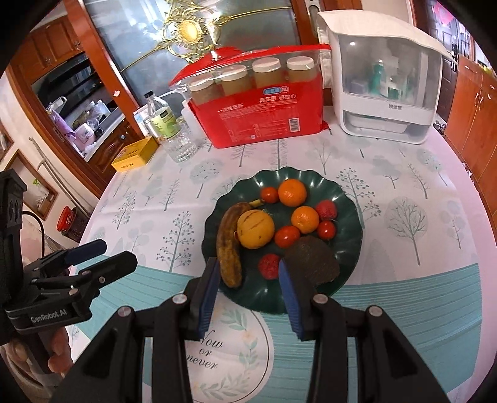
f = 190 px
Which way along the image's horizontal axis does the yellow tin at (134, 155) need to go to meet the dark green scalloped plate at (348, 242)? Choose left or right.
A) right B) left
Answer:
A
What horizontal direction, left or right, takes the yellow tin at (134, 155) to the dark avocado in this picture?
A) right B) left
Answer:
A
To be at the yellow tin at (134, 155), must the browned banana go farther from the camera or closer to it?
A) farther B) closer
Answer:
A
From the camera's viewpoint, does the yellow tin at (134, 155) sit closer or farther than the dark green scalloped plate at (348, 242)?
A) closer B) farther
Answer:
B
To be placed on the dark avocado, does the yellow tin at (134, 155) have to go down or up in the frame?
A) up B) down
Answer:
B
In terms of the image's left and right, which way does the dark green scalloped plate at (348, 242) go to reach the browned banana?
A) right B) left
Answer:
B
